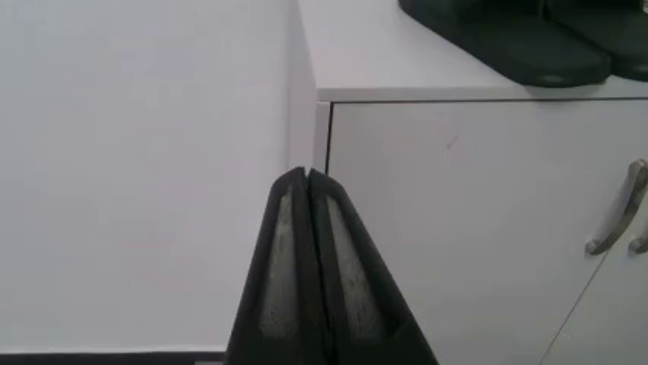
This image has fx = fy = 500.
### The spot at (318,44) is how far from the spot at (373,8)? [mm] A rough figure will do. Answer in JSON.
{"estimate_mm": 94}

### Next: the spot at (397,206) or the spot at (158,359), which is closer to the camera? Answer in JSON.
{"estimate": "spot at (397,206)"}

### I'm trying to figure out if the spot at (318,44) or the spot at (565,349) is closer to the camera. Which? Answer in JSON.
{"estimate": "spot at (318,44)"}

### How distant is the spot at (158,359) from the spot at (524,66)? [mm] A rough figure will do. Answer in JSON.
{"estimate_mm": 756}

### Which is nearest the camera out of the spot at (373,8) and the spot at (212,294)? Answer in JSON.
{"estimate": "spot at (373,8)"}

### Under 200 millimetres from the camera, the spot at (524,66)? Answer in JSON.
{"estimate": false}

